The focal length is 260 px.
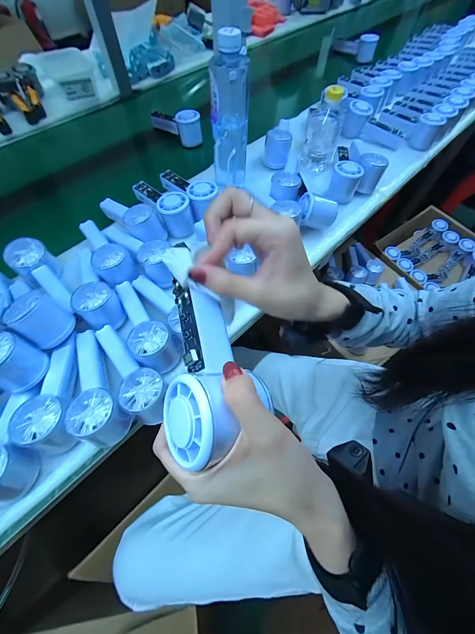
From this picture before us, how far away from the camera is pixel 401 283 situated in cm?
81.7

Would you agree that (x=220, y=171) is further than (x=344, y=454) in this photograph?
Yes

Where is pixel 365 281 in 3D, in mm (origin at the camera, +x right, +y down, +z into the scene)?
(391, -108, 785)

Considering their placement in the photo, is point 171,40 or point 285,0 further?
point 285,0

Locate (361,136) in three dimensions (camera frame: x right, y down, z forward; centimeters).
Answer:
(30.4, -44.3, 63.3)

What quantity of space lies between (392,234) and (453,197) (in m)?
0.510

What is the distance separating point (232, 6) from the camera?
39.6cm

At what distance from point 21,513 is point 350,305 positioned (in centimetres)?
43.0

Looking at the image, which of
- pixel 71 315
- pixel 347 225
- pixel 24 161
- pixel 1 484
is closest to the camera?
pixel 1 484

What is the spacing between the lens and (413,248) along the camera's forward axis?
955 millimetres

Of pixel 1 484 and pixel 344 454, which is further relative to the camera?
pixel 1 484

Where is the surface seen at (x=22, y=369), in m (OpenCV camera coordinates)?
(-0.255, 0.062, 0.305)

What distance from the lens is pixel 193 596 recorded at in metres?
0.389

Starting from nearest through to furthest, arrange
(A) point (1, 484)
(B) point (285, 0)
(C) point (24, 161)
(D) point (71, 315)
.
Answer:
1. (A) point (1, 484)
2. (D) point (71, 315)
3. (C) point (24, 161)
4. (B) point (285, 0)

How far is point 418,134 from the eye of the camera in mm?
606

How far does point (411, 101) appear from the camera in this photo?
67.0cm

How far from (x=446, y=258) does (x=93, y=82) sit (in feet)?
4.197

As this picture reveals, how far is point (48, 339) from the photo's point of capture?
0.339 m

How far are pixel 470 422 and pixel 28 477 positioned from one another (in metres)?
0.454

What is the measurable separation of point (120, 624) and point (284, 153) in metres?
1.014

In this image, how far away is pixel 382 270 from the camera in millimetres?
799

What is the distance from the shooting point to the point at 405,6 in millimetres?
1258

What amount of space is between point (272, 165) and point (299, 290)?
0.484 m
